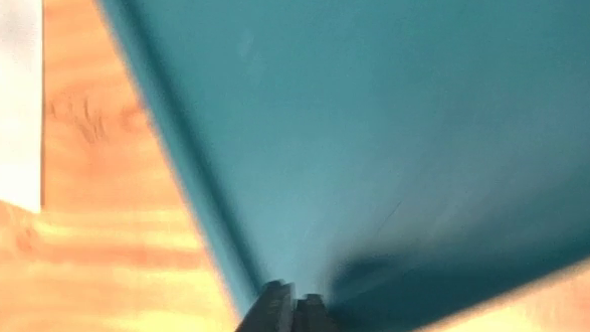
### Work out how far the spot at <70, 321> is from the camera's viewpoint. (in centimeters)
50.0 cm

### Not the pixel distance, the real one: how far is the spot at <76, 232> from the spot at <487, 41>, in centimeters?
41.7 cm

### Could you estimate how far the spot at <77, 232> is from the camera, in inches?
19.1 in

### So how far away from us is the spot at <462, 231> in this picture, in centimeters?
12.8 cm

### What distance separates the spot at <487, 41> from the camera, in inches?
5.0 in

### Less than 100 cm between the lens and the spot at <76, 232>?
yes

